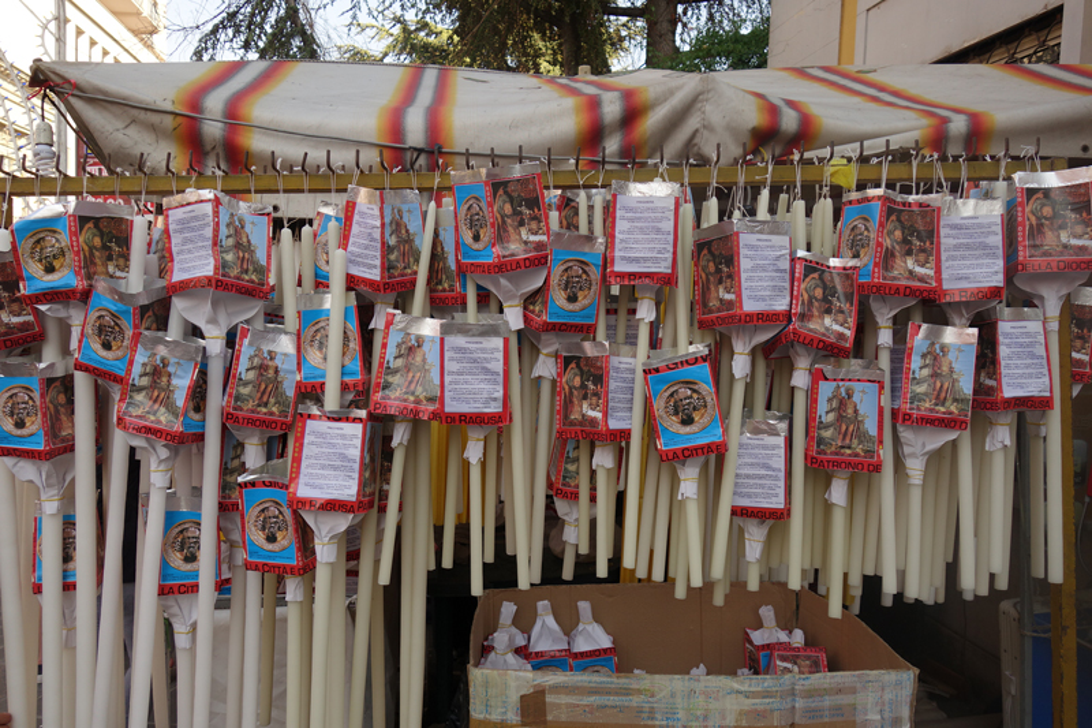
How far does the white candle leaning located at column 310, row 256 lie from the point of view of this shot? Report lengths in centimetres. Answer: Estimated at 118.0 centimetres.
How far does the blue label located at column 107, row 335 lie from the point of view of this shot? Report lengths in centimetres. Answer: Estimated at 113.3 centimetres.
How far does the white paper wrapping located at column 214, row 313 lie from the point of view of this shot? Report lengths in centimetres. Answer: Estimated at 112.3 centimetres.
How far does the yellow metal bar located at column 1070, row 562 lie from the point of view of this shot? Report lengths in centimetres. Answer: Estimated at 129.9 centimetres.
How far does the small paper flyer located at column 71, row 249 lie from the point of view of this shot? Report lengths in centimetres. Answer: Estimated at 113.3 centimetres.
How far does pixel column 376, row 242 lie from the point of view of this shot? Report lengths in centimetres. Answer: Estimated at 113.2 centimetres.
